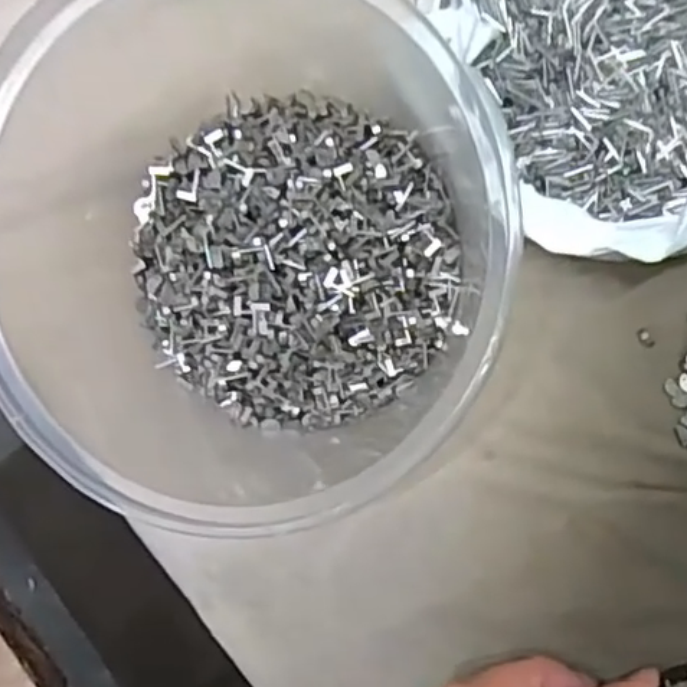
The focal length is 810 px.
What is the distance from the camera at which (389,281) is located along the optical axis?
255 mm

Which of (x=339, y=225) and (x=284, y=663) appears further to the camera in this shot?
(x=284, y=663)

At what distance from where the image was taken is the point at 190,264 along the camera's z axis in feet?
0.84

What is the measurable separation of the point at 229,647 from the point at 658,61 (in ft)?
0.78

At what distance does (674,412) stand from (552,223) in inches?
2.74

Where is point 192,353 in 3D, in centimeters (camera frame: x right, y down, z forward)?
(-4.7, 0.4, 26.5)

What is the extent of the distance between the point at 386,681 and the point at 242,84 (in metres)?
0.20

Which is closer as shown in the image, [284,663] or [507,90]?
[507,90]

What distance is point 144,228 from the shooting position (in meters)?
0.27

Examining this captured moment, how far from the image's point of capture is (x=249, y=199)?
0.831 ft

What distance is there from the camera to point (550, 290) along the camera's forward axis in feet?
0.82

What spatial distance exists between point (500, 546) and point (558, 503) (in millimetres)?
23

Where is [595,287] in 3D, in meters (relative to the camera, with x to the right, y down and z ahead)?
(0.078, -0.017, 0.247)

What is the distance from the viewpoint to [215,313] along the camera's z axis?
0.840ft

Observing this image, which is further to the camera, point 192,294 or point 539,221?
point 192,294

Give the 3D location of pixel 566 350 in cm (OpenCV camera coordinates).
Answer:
(6.9, 0.2, 24.7)

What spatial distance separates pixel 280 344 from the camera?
257 millimetres

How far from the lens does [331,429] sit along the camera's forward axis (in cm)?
26.5

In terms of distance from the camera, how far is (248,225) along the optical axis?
0.828ft

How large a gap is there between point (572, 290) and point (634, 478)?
0.06 meters

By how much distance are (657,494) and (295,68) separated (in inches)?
6.63
